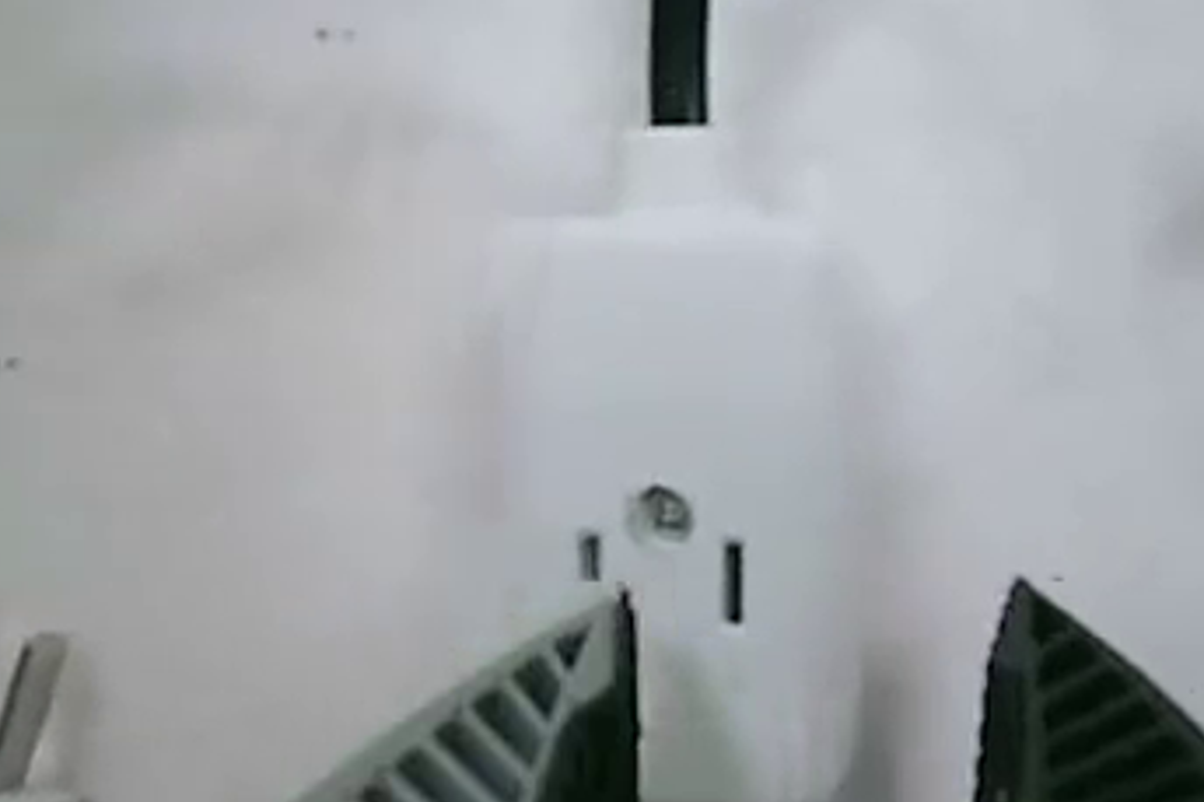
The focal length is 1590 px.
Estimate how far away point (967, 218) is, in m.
0.127
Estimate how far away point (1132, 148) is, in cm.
12.5
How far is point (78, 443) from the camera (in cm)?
14.0
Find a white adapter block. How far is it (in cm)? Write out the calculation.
Pixel: (677, 464)
Edge pixels: (507, 474), (850, 468)
Apparent span = sqrt((850 - 507)^2 + (474 - 468)^2) = 343 px
Actual span ≈ 2.9 cm
Depth = focal length * actual span / apparent span = 1590 * 2.9 / 343 = 13.4 cm
